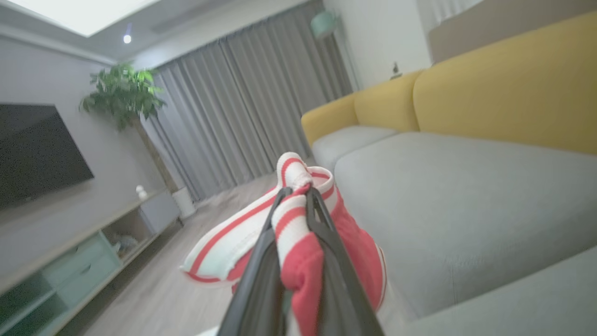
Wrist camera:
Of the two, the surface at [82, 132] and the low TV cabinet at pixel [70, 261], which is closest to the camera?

The low TV cabinet at pixel [70, 261]

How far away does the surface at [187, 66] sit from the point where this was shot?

About 328 centimetres

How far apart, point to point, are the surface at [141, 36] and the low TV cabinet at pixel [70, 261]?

About 291 centimetres

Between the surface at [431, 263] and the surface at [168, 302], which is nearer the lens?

The surface at [431, 263]

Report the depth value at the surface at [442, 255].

About 48 centimetres

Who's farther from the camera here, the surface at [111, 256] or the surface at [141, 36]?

The surface at [141, 36]

